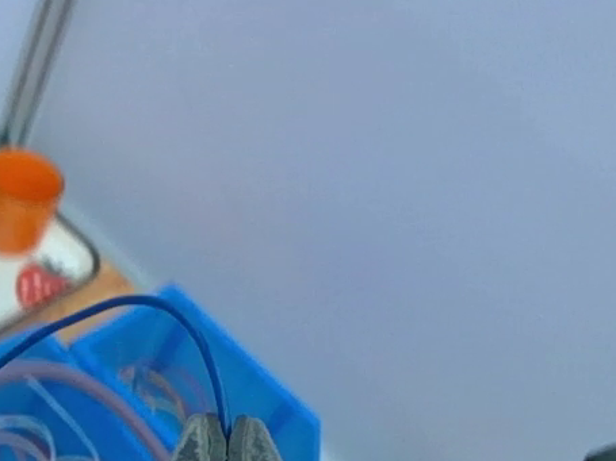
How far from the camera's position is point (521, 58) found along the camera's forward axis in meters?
0.792

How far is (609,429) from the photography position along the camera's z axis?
84.8 cm

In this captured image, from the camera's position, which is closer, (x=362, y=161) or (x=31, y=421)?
(x=31, y=421)

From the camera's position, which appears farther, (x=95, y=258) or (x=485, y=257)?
(x=95, y=258)

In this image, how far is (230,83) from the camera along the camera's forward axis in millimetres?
947

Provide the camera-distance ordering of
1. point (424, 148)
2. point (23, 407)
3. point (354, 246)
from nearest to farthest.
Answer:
point (23, 407)
point (424, 148)
point (354, 246)

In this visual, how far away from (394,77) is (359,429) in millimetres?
397

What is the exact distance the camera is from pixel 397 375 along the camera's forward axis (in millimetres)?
951

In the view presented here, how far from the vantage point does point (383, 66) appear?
33.77 inches

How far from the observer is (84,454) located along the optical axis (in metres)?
0.755

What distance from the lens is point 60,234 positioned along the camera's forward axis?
1.011 m

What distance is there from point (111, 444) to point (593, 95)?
503 millimetres

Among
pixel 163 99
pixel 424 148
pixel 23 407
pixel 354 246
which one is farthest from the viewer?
pixel 163 99

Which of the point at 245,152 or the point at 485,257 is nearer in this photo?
the point at 485,257

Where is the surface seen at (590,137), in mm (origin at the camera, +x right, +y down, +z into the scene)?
(238, -77, 782)

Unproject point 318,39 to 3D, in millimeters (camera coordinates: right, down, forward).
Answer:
(8, -182, 881)

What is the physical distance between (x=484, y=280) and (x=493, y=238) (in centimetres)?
4.4

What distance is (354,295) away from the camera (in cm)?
94.7

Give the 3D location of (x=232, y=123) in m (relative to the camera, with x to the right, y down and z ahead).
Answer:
(-0.084, -0.113, 0.963)

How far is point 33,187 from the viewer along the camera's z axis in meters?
0.951

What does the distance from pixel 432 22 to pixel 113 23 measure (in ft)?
1.247

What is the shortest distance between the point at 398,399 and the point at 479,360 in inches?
4.36

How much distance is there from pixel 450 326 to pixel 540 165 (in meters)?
0.190
